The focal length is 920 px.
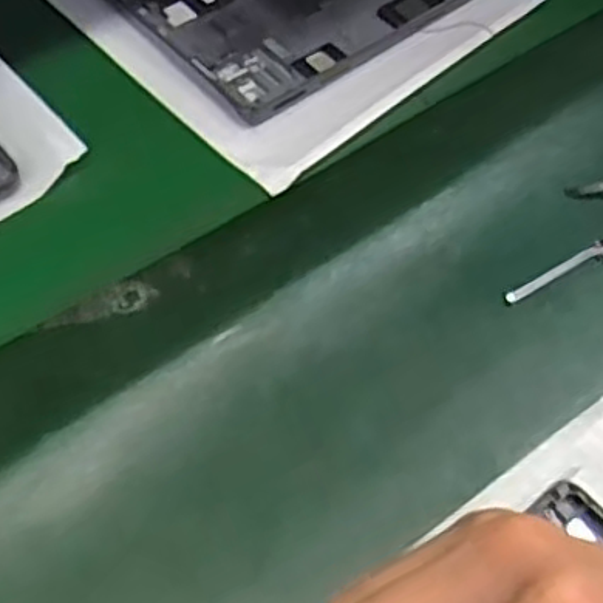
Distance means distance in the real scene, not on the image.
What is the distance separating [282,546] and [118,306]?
0.343 feet

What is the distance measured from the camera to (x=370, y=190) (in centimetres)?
39.8

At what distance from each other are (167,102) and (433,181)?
12.6cm

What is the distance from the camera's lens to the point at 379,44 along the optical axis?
447 mm

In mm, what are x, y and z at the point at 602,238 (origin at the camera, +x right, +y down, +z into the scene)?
(130, -28, 402)

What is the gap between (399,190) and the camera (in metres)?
0.399

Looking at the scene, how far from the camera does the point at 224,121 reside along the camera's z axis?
0.411 m

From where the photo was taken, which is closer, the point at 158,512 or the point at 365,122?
the point at 158,512

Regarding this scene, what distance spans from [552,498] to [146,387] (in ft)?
0.481

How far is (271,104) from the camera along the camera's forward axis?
41.8cm

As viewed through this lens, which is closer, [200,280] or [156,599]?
[156,599]

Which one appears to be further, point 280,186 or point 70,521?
point 280,186

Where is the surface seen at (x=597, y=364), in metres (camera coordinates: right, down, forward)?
(0.116, 0.024, 0.367)

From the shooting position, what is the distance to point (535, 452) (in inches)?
13.40

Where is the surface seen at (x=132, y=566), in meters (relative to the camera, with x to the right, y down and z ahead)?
(-0.054, 0.084, 0.305)

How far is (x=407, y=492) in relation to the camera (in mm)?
330

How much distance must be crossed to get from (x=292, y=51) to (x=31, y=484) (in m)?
0.238

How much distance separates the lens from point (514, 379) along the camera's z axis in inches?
14.07

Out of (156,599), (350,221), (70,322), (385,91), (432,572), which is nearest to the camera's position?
(432,572)

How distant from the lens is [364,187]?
0.399 m

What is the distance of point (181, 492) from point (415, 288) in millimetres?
123

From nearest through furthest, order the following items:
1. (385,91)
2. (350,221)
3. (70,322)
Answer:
(70,322) → (350,221) → (385,91)

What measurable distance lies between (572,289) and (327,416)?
4.78 inches
